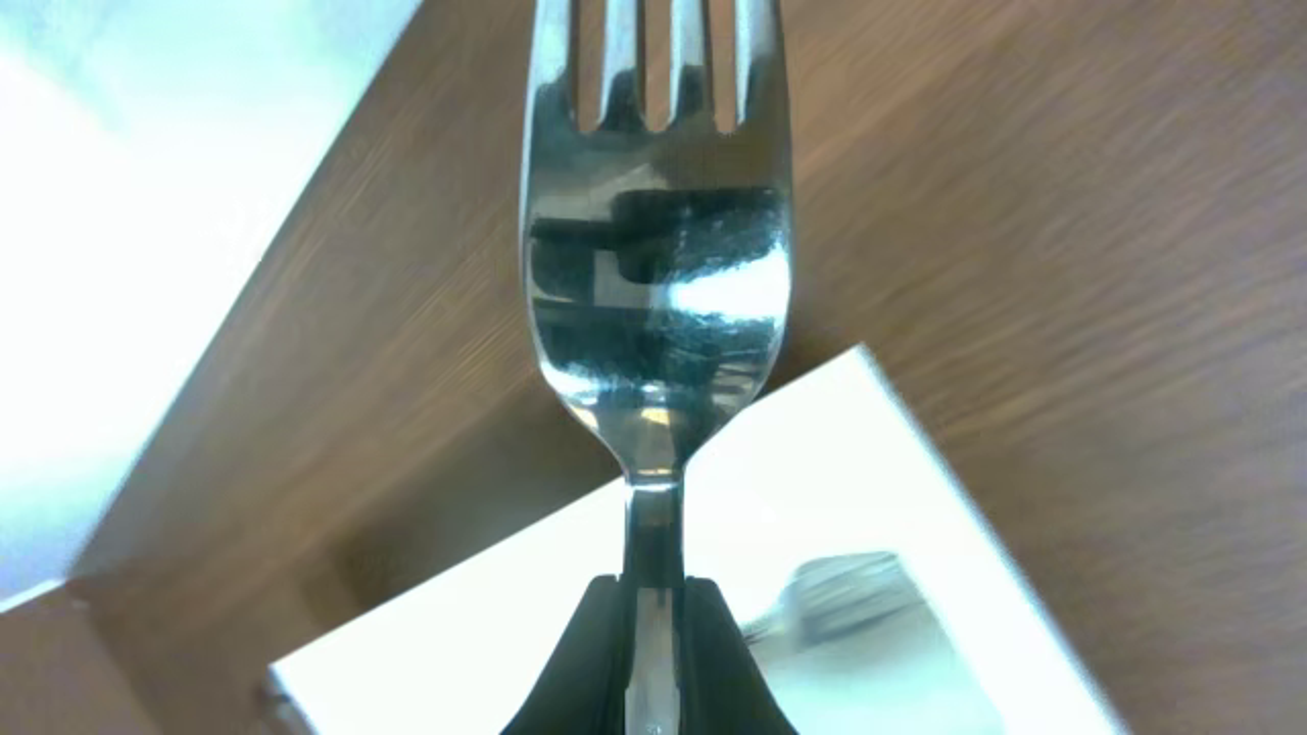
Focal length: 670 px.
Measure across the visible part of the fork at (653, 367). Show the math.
True size ≈ 2.8 cm
Edge pixels: (542, 367), (770, 367)
Apparent size = 770 - 542 = 228 px
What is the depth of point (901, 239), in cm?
20.1
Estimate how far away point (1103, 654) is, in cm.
20.8
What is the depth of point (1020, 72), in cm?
17.3
